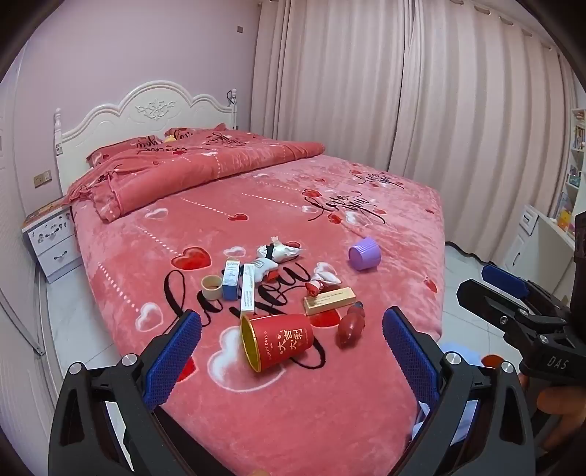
The distance from the camera to pixel 374,107 exceeds that to the blue-and-white box seen at 231,279 by 119.1 centimeters.
The white carton seen at 248,291 has a depth from the camera of 31.9 centimeters.
The purple cup seen at 364,253 lies at roughly 44.8 centimeters from the camera.
The pink bed seen at 256,420 sits 20.7 centimeters from the camera.
The tan box seen at 330,301 lies at roughly 37.3 centimeters from the camera.
From where the picture was taken, pixel 430,330 is about 36.4 centimeters away.
The distance from the camera to the red paper cup seen at 279,342 is 25.4 centimeters.
